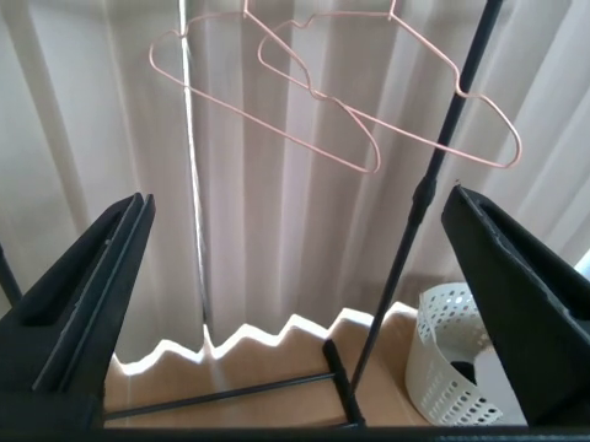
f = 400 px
60 inches: is pixel x=547, y=91 farther than that from the camera? Answer in JSON. -> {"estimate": false}
depth of pixel x=215, y=80
Give it in inches. Answer in JSON. -> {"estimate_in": 29.8}
Report the point-to-point distance between pixel x=369, y=188 and pixel x=95, y=174. Give it in inches. Answer in JSON. -> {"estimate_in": 27.7}
pixel x=95, y=174 or pixel x=432, y=68 nearer to camera
Answer in JSON. -> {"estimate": "pixel x=95, y=174"}
Depth of pixel x=359, y=291 from the viewer? Give it in inches. Answer in JSON. -> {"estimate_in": 56.5}
Work out how far pixel x=369, y=188 is from the camera's viewpoint. Give it in inches. Answer in JSON. -> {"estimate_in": 44.7}
How far is pixel x=334, y=323 from where the picture was taken? Give it in inches. Answer in JSON. -> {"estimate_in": 58.4}
